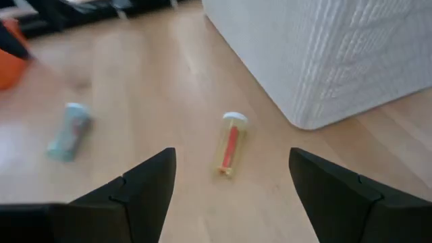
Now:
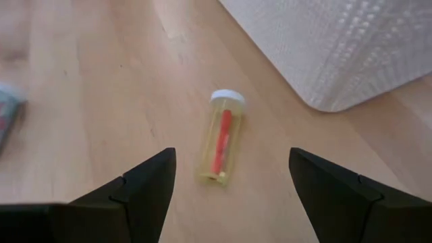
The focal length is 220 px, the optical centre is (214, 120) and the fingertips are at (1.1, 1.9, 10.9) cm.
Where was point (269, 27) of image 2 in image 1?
[262, 65]
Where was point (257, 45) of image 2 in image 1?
[257, 81]
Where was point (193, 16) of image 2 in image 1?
[211, 59]
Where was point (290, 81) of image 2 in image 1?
[279, 106]
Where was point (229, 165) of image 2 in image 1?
[234, 164]
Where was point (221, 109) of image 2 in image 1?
[230, 125]
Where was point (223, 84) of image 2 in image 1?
[232, 109]
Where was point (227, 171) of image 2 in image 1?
[233, 168]
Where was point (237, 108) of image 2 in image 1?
[242, 125]
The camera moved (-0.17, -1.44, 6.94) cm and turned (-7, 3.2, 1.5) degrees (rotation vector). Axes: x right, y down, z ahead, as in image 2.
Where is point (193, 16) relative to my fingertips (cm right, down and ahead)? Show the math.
In image 1: (211, 59)
Lens distortion: small
Corrected for the turn = (211, 59) rotated by (7, -3.2, -1.5) degrees = (196, 29)
Parallax in y = 29 - 16 = 13 px
Pixels from centre = 29 - 120 = -91 px
Depth = (focal length * move down - pixels from centre * move ahead) / parallax = (220 * (-1.44) - (-91) * 6.94) / 13 = (-316.8 - (-631.54)) / 13 = 314.74 / 13 = 24.2 cm
Right of the camera = (x - centre x) * depth / focal length = (193 - 214) * 24.2 / 220 = -2.3 cm
Down from the camera = (y - centre y) * depth / focal length = (16 - 120) * 24.2 / 220 = -11.4 cm
Offset = (right, down, depth) - fingertips = (-2.3, -11.4, 24.2) - (1.1, 1.9, 10.9) = (-3.4, -13.3, 13.3) cm
If I closed now, would that point be between the fingertips? no
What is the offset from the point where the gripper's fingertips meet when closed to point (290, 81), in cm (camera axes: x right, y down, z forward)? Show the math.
In image 1: (279, 106)
Lens distortion: small
Corrected for the turn = (279, 106) rotated by (7, -3.2, -1.5) degrees = (266, 78)
Parallax in x = 266 - 290 = -24 px
Pixels from centre = 266 - 214 = 52 px
Depth = (focal length * move right - pixels from centre * move ahead) / parallax = (220 * (-0.17) - 52 * 6.94) / (-24) = (-37.4 - 360.88) / (-24) = -398.28 / (-24) = 16.6 cm
Right of the camera = (x - centre x) * depth / focal length = (290 - 214) * 16.6 / 220 = 5.7 cm
Down from the camera = (y - centre y) * depth / focal length = (81 - 120) * 16.6 / 220 = -2.9 cm
Offset = (right, down, depth) - fingertips = (5.7, -2.9, 16.6) - (1.1, 1.9, 10.9) = (4.6, -4.8, 5.7) cm
If I closed now, would that point be between the fingertips? no
